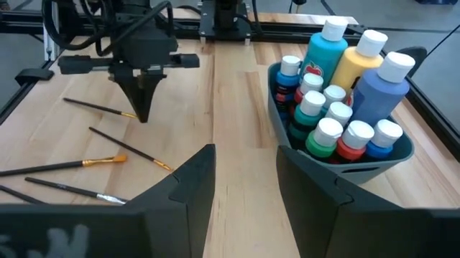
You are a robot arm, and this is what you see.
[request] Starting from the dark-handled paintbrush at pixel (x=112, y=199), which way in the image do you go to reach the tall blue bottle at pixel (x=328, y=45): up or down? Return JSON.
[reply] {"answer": "up"}
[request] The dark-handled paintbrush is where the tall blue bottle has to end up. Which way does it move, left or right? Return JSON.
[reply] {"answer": "left"}
